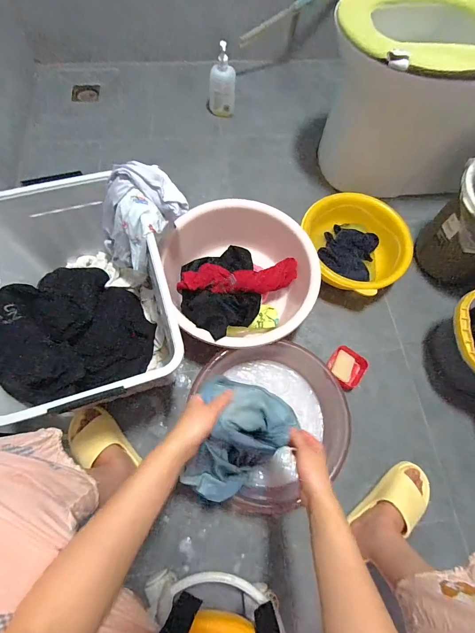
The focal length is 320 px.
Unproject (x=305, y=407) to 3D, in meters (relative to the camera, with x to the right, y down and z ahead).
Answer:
(0.159, 0.214, 0.749)

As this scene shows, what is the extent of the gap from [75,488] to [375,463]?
26.44 inches

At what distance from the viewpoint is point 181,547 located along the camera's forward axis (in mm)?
669

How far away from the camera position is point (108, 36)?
108.5 centimetres

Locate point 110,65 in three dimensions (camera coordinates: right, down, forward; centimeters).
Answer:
(-45.2, -89.8, 113.5)

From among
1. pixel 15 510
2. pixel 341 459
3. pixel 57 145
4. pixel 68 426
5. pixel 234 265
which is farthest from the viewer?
pixel 57 145

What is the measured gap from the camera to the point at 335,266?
36.90 inches

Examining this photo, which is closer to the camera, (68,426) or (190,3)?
(68,426)

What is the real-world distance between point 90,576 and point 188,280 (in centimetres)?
61.8

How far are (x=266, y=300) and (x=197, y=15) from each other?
1022 millimetres

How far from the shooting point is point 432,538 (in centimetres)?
75.5

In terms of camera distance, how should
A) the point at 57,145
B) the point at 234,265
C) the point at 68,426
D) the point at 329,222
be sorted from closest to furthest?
the point at 68,426
the point at 234,265
the point at 329,222
the point at 57,145

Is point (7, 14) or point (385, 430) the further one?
point (7, 14)

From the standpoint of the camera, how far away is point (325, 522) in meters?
0.415

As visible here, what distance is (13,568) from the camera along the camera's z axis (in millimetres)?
315

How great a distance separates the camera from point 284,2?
40.62 inches

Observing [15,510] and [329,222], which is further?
[329,222]

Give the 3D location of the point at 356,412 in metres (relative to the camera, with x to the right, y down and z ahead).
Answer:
(0.302, 0.243, 0.806)

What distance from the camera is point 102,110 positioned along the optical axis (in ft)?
3.774

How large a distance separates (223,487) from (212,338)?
28.6 cm

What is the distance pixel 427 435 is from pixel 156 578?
692 mm

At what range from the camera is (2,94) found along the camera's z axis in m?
0.936

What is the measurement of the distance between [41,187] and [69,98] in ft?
2.324
